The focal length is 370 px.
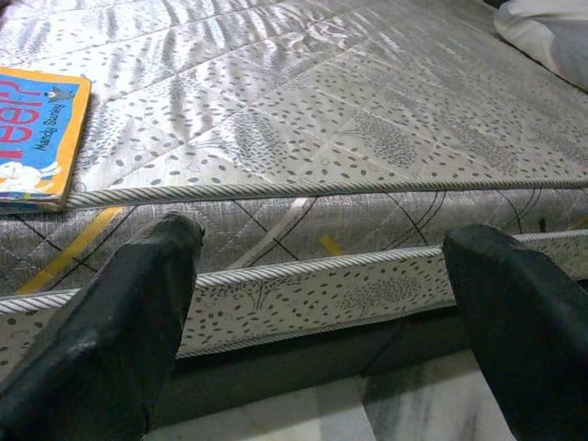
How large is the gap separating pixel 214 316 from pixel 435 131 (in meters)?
0.345

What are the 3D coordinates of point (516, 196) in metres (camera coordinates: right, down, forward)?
(0.251, -0.023, 0.424)

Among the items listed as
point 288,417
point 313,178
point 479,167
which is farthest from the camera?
point 288,417

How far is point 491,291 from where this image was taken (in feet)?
0.256

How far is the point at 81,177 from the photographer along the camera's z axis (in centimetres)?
28.0

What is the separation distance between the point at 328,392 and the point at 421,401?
0.587ft

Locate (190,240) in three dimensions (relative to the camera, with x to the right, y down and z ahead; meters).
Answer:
(-0.025, 0.006, 0.090)

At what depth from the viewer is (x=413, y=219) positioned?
0.369m

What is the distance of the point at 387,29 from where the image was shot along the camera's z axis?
771 millimetres

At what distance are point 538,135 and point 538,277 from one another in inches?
23.17

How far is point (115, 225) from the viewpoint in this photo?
0.268 meters

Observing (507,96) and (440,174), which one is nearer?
(440,174)

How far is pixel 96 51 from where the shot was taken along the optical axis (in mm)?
422

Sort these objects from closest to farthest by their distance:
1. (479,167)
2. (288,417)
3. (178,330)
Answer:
(178,330) < (479,167) < (288,417)

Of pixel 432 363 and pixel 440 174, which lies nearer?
pixel 440 174

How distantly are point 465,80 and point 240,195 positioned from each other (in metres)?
0.534

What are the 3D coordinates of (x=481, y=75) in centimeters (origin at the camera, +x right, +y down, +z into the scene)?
(34.9, -26.3, 70.0)

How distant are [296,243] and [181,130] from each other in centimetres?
15.3

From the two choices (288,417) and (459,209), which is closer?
(459,209)

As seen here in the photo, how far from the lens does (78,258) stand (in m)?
0.265

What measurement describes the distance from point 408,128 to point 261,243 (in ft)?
0.842

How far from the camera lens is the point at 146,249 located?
2.86 inches

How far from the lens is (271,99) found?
1.420ft
